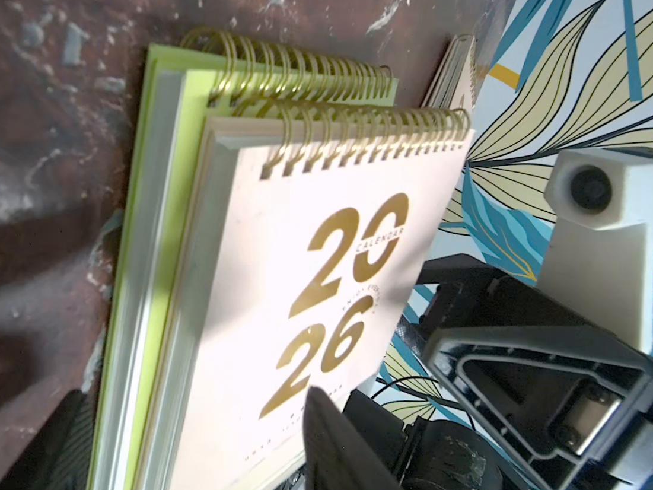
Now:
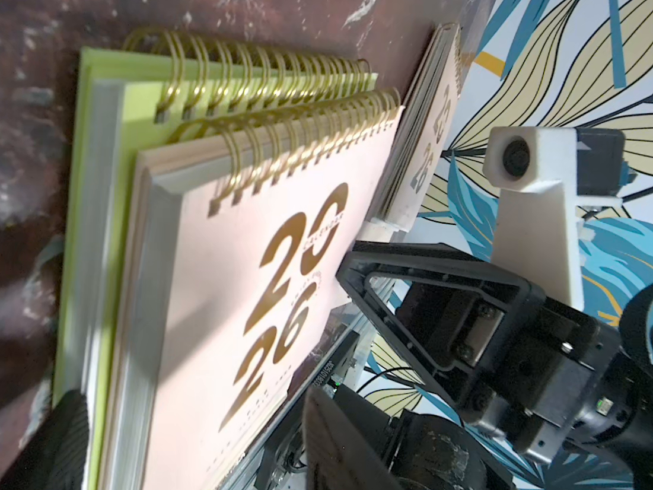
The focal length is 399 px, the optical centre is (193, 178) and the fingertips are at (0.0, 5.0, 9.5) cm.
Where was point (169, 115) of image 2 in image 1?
[220, 103]
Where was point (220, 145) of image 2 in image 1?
[276, 126]
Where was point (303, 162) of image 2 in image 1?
[355, 155]
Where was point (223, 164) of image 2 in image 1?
[276, 139]
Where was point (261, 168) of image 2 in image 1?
[311, 147]
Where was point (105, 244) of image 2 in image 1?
[161, 211]
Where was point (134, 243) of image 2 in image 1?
[195, 198]
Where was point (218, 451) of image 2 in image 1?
[258, 443]
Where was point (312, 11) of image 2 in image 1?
[338, 19]
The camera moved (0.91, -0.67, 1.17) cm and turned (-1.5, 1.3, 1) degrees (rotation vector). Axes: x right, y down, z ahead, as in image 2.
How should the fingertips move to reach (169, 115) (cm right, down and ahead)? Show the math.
Match in image 1: (220, 103)
Lens distortion: small
Corrected for the turn = (220, 103) rotated by (1.5, -1.3, -1) degrees = (210, 92)
Parallax in x = 210 - 169 = 41 px
Pixels from centre = 210 - 193 = 17 px
Depth = (focal length * move right - pixels from centre * move ahead) / parallax = (399 * 0.91 - 17 * 1.17) / 41 = (363.09 - 19.89) / 41 = 343.2 / 41 = 8.4 cm
Right of the camera = (x - centre x) * depth / focal length = (169 - 193) * 8.4 / 399 = -0.5 cm
Down from the camera = (y - centre y) * depth / focal length = (115 - 178) * 8.4 / 399 = -1.3 cm
From the fingertips = (right, down, depth) - fingertips = (-0.5, -1.3, 8.4) - (0.0, 5.0, 9.5) = (-0.5, -6.3, -1.1) cm
Is that point where the fingertips would close? no
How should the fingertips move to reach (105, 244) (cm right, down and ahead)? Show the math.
Match in image 1: (161, 211)
Lens distortion: small
Corrected for the turn = (161, 211) rotated by (1.5, -1.3, -1) degrees = (152, 201)
Parallax in x = 152 - 105 = 47 px
Pixels from centre = 152 - 193 = -41 px
Depth = (focal length * move right - pixels from centre * move ahead) / parallax = (399 * 0.91 - (-41) * 1.17) / 47 = (363.09 - (-47.97)) / 47 = 411.06 / 47 = 8.7 cm
Right of the camera = (x - centre x) * depth / focal length = (105 - 193) * 8.7 / 399 = -1.9 cm
Down from the camera = (y - centre y) * depth / focal length = (244 - 178) * 8.7 / 399 = 1.4 cm
From the fingertips = (right, down, depth) - fingertips = (-1.9, 1.4, 8.7) - (0.0, 5.0, 9.5) = (-1.9, -3.6, -0.8) cm
Is that point where the fingertips would close? no
